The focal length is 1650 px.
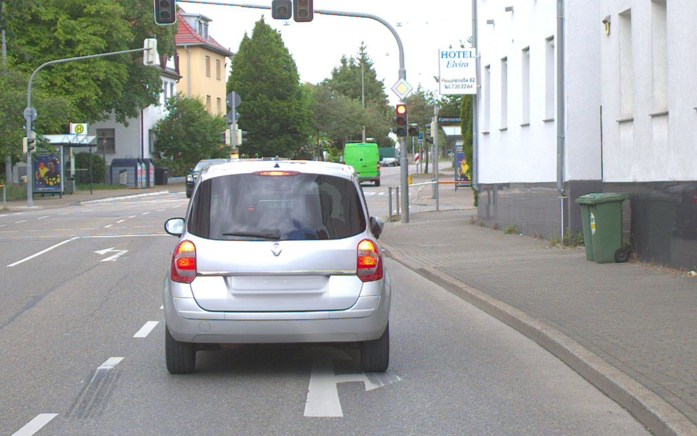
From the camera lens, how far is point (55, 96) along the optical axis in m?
69.4

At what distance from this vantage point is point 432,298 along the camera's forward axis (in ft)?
64.5

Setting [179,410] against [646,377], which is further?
[646,377]

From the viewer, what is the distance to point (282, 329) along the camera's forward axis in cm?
1143

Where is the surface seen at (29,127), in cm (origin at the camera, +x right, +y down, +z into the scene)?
(-1335, -378, 6908)

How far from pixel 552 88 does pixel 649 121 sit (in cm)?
742

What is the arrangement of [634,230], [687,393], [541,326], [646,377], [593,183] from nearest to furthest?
[687,393] < [646,377] < [541,326] < [634,230] < [593,183]

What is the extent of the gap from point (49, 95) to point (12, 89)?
1554mm

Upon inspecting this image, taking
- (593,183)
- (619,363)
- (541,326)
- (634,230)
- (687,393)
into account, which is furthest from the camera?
(593,183)

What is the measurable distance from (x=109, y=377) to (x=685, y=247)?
10.2 meters

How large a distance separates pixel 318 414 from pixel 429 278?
1249 cm

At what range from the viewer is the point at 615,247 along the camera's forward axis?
22.3 meters

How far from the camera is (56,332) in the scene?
51.0 ft

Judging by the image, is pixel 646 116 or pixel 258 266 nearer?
pixel 258 266

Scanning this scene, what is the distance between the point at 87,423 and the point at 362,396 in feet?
6.71

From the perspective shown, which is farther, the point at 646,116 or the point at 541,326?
the point at 646,116

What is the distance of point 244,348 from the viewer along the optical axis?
1148cm

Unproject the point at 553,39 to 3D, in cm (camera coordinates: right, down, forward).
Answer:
(365, -316, 2938)

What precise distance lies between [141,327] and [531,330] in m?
3.76

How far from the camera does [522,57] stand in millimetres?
32449

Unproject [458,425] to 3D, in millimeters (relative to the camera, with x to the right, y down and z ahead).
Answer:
(663, 1242, 9977)

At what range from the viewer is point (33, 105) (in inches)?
2708

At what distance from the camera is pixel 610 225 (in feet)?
73.3
